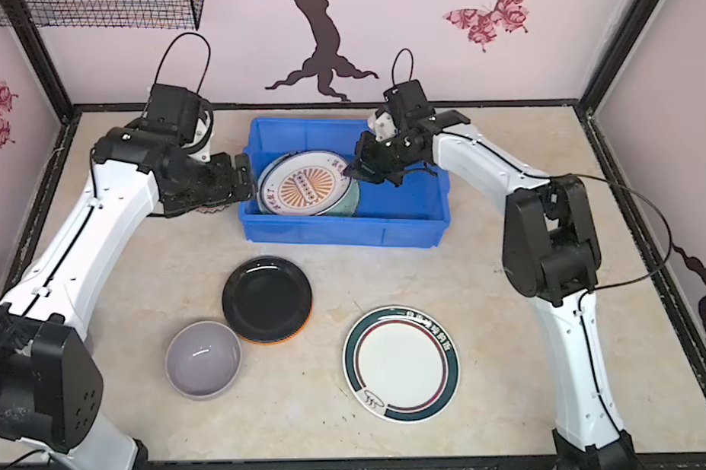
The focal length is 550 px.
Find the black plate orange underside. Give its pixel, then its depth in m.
(266, 299), 0.929 m
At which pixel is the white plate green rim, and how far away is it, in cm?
(400, 363), 86.9 cm
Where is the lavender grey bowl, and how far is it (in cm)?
(204, 358), 86.9 cm
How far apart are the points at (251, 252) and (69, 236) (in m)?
0.530
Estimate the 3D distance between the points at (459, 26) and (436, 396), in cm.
71.6
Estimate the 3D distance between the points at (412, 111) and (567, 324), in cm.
37.3
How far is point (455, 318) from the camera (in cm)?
92.3
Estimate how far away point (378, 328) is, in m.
0.902
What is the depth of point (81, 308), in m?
0.470
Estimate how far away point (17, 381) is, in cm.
46.4
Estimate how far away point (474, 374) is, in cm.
86.9
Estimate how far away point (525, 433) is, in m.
0.817
